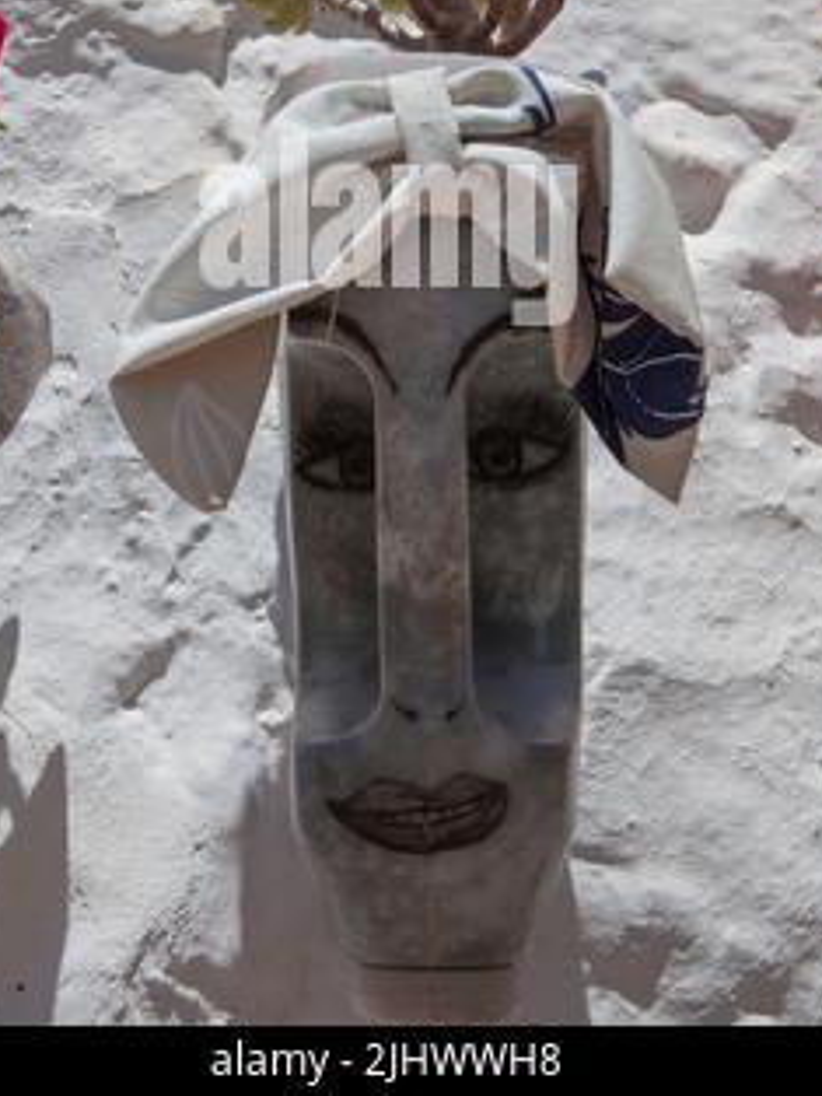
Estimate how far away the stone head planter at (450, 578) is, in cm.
121.7
